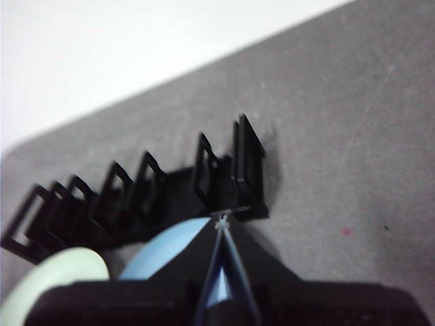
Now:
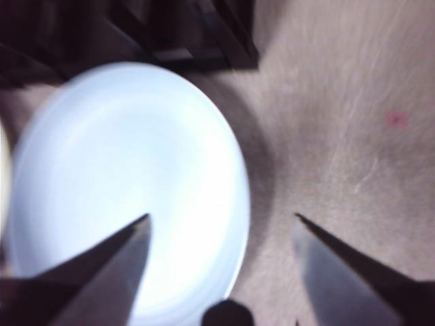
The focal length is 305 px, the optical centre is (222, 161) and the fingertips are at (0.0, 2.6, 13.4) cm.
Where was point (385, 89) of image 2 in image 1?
[337, 218]
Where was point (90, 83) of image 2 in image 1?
[172, 231]
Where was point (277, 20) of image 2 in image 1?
[275, 193]
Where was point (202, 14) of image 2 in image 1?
[238, 184]
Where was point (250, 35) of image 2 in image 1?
[262, 200]
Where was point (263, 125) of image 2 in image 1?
[275, 245]
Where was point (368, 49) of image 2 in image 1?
[324, 201]
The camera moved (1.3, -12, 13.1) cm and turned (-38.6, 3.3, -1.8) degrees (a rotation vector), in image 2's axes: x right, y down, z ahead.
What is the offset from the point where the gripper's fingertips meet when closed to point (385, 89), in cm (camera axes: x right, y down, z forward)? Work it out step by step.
In image 1: (337, 218)
Lens distortion: small
Corrected for the turn = (337, 218) rotated by (38.6, -3.3, 1.8) degrees = (329, 4)
Shift in y = 4 - 89 = -85 px
Pixels from centre = 4 - 161 = -157 px
Depth = (focal length * move down - pixels from centre * move ahead) / shift = (305 * (-12) - (-157) * 13.1) / (-85) = (-3660 - (-2056.7)) / (-85) = -1603.3 / (-85) = 18.9 cm
Right of the camera ~ 10.0 cm
Down from the camera ~ -4.4 cm
Offset = (right, down, depth) - fingertips = (10.0, -4.4, 18.9) - (0.0, 2.6, 13.4) = (10.0, -7.0, 5.5) cm
Between the fingers? no
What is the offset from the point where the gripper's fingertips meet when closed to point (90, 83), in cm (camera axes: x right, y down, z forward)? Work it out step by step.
In image 1: (172, 231)
Lens distortion: small
Corrected for the turn = (172, 231) rotated by (38.6, -3.3, 1.8) degrees = (149, 12)
Shift in y = 12 - 83 = -71 px
Pixels from centre = 12 - 161 = -149 px
Depth = (focal length * move down - pixels from centre * move ahead) / shift = (305 * (-12) - (-149) * 13.1) / (-71) = (-3660 - (-1951.9)) / (-71) = -1708.1 / (-71) = 24.1 cm
Right of the camera = (x - centre x) * depth / focal length = (90 - 222) * 24.1 / 305 = -10.4 cm
Down from the camera = (y - centre y) * depth / focal length = (83 - 161) * 24.1 / 305 = -6.2 cm
Offset = (right, down, depth) - fingertips = (-10.4, -6.2, 24.1) - (0.0, 2.6, 13.4) = (-10.4, -8.8, 10.7) cm
Between the fingers? no
